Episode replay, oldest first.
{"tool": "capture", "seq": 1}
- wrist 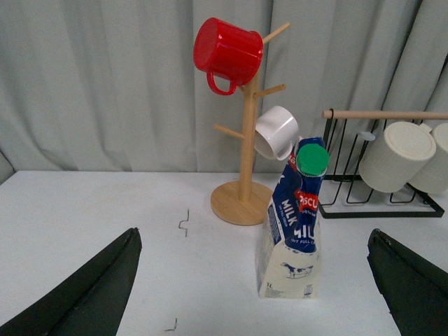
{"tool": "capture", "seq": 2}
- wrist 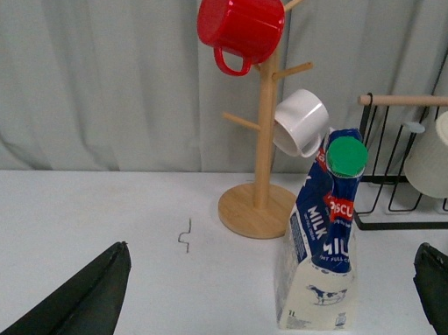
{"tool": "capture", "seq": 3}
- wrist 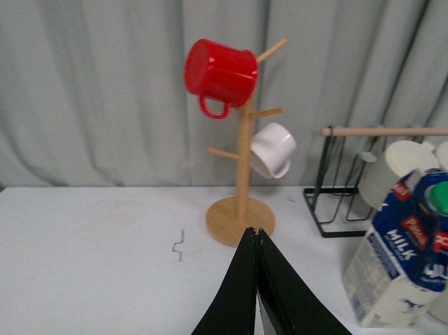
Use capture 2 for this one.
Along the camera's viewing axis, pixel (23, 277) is 421 millimeters out.
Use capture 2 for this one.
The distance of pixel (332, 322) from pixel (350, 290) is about 61 millimeters.
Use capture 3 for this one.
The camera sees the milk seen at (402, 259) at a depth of 306 millimeters.
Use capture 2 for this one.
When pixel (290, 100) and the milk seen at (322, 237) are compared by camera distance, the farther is pixel (290, 100).
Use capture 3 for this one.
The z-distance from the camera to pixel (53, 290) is 392 millimeters.
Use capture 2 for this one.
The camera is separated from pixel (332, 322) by 344 millimeters.
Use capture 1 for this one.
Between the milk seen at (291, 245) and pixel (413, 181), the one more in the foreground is the milk seen at (291, 245).
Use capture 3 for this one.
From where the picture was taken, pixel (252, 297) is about 67 millimeters away.
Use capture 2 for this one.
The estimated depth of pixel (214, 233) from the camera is 488 millimeters.
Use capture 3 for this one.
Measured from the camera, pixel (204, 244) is 469 millimeters away.
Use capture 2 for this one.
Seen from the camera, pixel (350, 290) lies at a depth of 304 millimeters.
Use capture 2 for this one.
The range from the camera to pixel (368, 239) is 478 millimeters.
